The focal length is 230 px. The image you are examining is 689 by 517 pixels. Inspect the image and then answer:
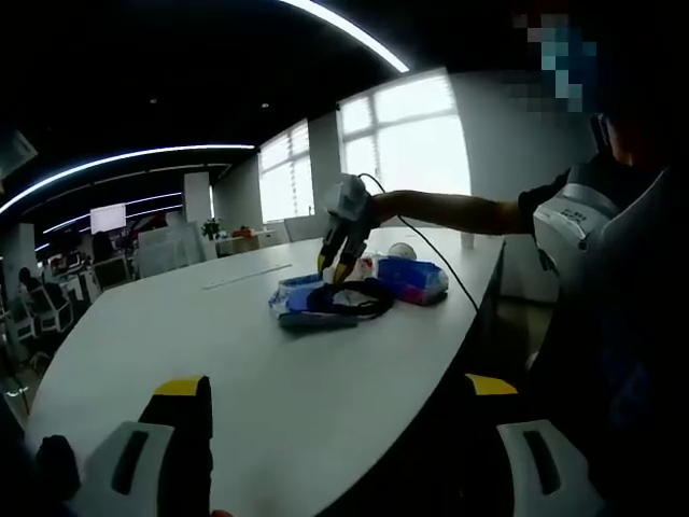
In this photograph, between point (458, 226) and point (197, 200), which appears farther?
point (197, 200)

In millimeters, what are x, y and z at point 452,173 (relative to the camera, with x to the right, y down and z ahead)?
(1176, -1036, 2092)

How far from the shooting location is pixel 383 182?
2.710 m

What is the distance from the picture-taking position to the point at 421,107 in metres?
2.067

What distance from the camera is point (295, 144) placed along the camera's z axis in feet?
11.945

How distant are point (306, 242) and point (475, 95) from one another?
7.832ft

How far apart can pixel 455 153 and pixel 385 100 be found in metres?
1.205

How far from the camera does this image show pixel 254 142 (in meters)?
4.279

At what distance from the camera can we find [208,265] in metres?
0.890

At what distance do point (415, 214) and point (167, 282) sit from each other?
81.7 cm

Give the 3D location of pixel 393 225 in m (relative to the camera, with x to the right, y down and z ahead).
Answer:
(0.618, -0.550, 2.728)

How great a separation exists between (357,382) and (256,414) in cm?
9.5

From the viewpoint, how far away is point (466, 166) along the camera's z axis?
195.9 centimetres

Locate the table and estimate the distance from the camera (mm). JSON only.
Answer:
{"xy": [269, 377], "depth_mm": 202}

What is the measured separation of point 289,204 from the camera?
405.8 cm

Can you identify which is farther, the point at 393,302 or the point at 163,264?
the point at 163,264

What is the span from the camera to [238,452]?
0.361ft

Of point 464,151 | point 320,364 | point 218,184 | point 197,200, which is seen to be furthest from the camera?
point 218,184
